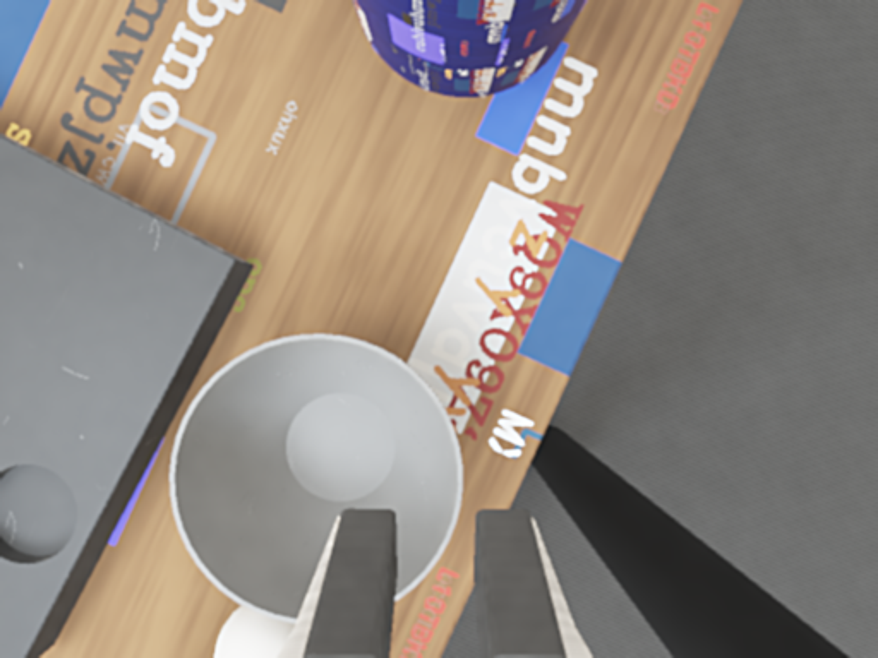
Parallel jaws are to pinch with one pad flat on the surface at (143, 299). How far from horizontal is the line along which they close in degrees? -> 90 degrees
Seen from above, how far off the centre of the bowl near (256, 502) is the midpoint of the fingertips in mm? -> 44 mm
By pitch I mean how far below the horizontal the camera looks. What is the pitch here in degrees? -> 89 degrees
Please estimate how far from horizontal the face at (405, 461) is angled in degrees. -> 42 degrees
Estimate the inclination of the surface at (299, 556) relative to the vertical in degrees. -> 33 degrees
